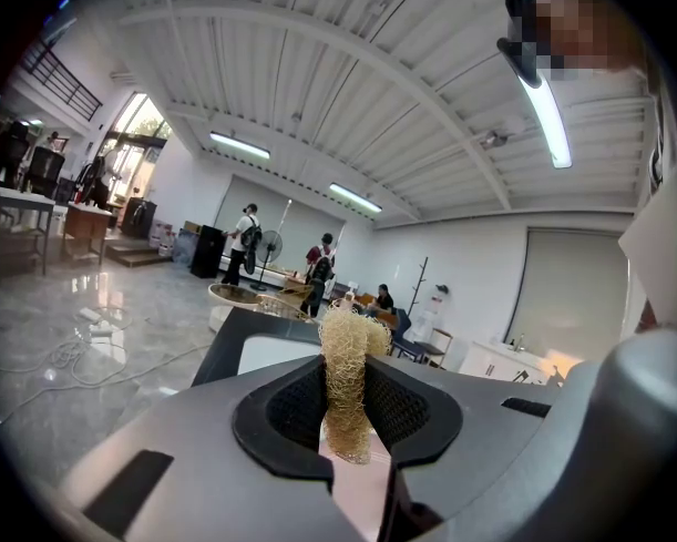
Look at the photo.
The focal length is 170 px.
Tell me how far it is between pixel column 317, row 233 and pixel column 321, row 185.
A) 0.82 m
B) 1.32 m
B
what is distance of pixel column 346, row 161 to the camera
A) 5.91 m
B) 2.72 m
B
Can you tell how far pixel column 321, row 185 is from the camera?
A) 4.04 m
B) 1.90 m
A
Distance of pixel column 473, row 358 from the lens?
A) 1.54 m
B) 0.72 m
A
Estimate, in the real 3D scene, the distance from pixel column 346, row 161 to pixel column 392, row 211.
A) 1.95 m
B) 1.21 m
A
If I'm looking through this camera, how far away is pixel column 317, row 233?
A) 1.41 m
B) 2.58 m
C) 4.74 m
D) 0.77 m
C
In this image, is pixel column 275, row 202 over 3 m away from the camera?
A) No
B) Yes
B
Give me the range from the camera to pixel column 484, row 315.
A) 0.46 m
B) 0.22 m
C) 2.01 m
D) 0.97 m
C
